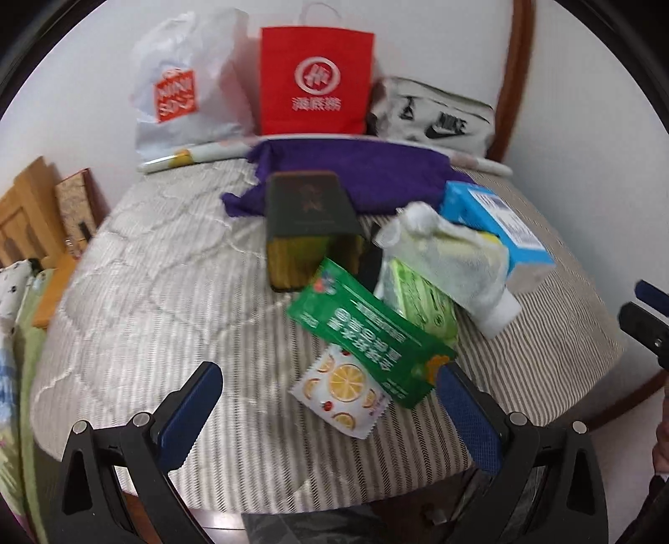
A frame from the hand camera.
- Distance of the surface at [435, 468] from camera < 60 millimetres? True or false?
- false
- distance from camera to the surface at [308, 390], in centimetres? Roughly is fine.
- 17 centimetres
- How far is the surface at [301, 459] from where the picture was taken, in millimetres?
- 142 millimetres
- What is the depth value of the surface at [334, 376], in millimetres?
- 179 millimetres
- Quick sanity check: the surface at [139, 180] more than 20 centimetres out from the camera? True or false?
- true
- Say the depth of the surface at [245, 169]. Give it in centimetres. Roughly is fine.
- 39 centimetres
